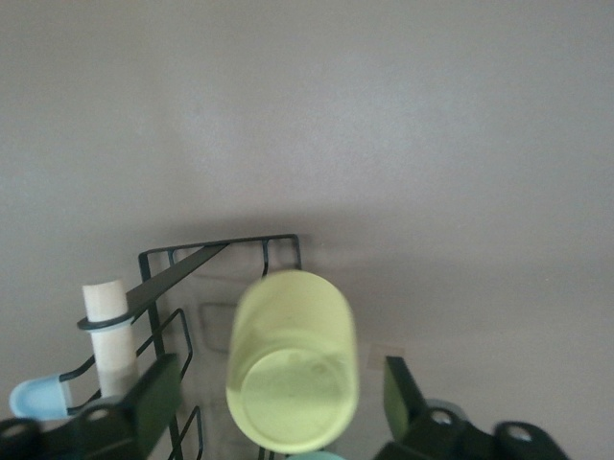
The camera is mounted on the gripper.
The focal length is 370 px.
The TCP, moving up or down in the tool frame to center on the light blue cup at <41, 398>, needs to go 0.9 cm down.
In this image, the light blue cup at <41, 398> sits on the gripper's left.
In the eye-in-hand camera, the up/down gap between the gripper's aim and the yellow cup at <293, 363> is 0.6 cm up.
